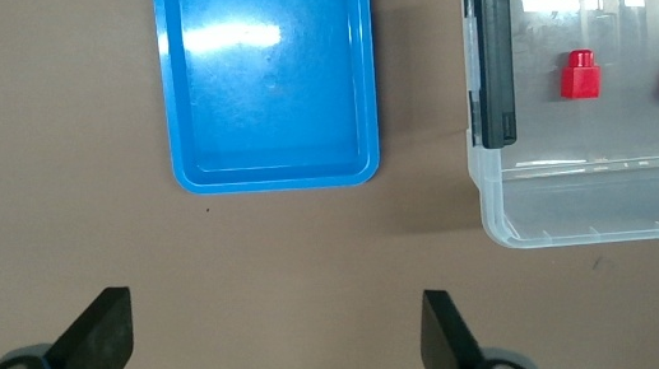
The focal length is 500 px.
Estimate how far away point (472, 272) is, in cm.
65.6
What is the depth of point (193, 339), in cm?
69.5
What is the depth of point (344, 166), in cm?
63.8
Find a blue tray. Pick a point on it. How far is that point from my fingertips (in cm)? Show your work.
Where the fingertips would meet: at (276, 319), depth ≈ 16.4 cm
Blue tray: at (267, 51), depth ≈ 63.3 cm
Ahead = object depth - fingertip depth = 63.3 - 16.4 = 46.9 cm
Right of the fingertips ≈ -4.1 cm
Down from the fingertips ≈ -16.6 cm
Total distance = √(ahead² + right² + down²) = √(46.9² + (-4.1)² + (-16.6)²) = 49.9 cm
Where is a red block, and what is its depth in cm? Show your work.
Pixel: (580, 74)
Opposite edges: (581, 48), (581, 98)
Span in pixels = 98 - 48 = 50 px
Real span ≈ 5.9 cm
Depth = focal length · real span / span in pixels = 500 · 5.9 / 50 = 59.0 cm
